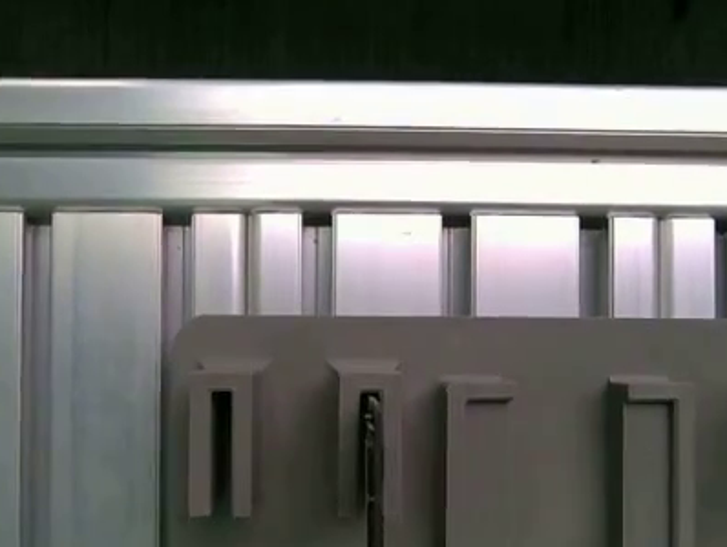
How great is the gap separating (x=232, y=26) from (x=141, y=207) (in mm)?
921

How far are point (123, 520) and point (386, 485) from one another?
0.252 feet

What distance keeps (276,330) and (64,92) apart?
0.294 feet

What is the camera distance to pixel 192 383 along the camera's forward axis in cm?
17.2

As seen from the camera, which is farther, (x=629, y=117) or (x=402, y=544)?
(x=629, y=117)

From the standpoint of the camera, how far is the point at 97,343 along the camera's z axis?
0.650ft

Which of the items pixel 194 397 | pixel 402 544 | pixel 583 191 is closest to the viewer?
pixel 194 397

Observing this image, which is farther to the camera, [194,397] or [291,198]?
[291,198]

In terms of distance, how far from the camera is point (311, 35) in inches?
41.73

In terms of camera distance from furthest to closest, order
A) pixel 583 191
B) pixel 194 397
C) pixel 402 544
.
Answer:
pixel 583 191
pixel 402 544
pixel 194 397

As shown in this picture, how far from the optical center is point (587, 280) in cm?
21.4

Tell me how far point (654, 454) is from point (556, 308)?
47 mm

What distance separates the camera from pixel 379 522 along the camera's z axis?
0.536 feet

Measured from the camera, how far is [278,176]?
0.681 ft

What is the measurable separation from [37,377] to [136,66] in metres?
0.93

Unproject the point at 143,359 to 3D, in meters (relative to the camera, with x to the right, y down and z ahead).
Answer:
(-0.062, 0.024, 0.199)

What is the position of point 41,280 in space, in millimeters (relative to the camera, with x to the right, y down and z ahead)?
(-91, 2, 200)

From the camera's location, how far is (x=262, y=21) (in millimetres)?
1058

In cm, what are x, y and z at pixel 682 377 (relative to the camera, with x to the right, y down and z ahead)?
(8.8, 2.9, 20.4)

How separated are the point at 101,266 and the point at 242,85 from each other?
0.07 m

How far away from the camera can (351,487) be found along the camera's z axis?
0.18 metres

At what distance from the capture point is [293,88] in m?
0.21

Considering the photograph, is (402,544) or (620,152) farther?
(620,152)
